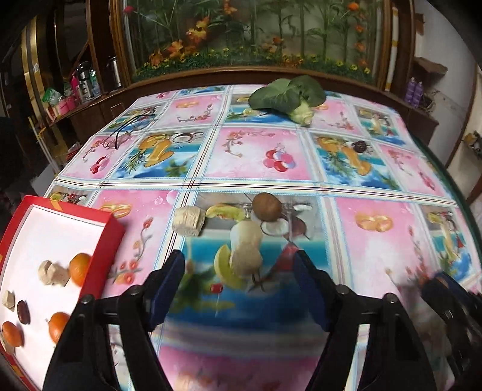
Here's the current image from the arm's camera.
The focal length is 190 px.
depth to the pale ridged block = 144 millimetres
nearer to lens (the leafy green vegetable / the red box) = The red box
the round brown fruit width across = 26 millimetres
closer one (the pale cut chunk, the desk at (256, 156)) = The pale cut chunk
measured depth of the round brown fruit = 151 millimetres
